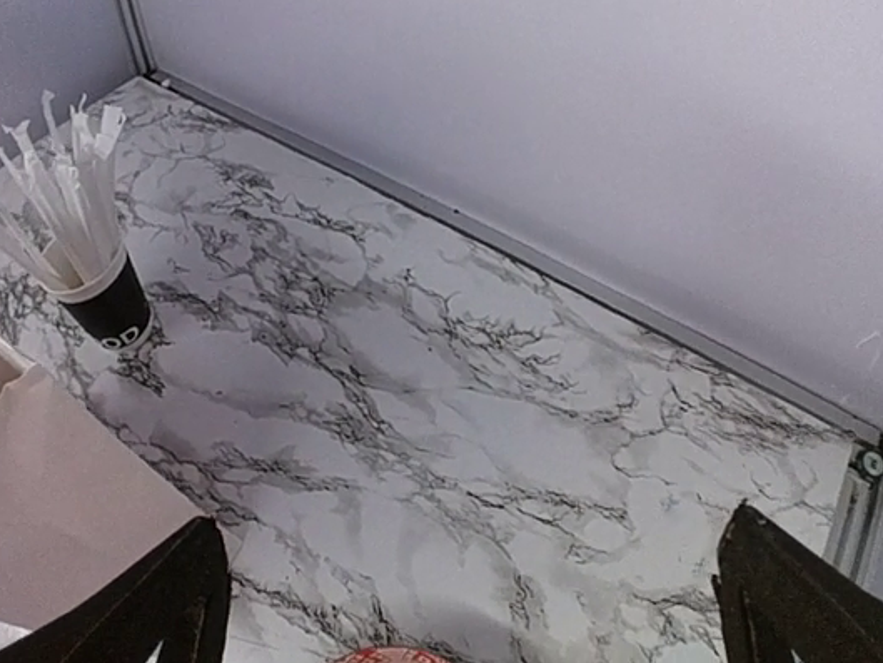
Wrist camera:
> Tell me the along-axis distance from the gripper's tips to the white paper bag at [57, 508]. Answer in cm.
6.8 centimeters
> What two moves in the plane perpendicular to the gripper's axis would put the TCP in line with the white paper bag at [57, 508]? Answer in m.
Left by 0.185 meters, down by 0.097 meters
